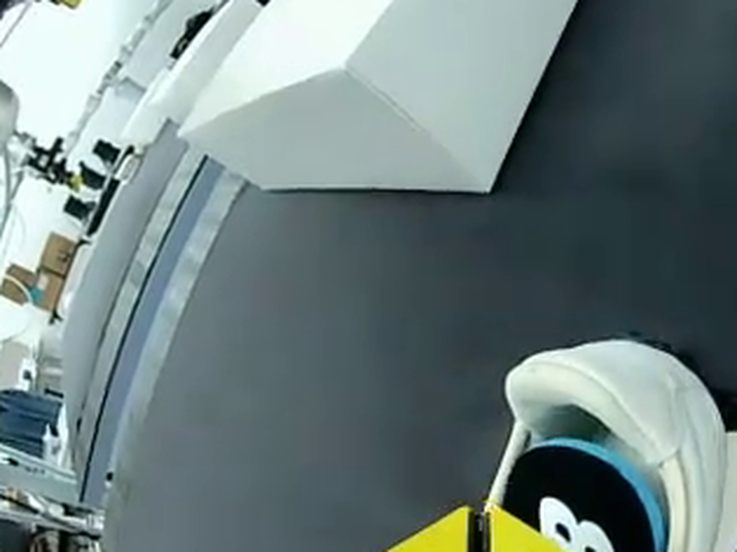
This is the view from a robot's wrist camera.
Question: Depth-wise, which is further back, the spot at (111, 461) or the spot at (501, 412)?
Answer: spot at (111, 461)

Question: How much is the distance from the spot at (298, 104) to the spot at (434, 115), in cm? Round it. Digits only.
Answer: 9

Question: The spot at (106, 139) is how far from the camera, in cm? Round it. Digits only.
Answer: 336

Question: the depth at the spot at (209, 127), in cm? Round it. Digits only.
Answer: 45

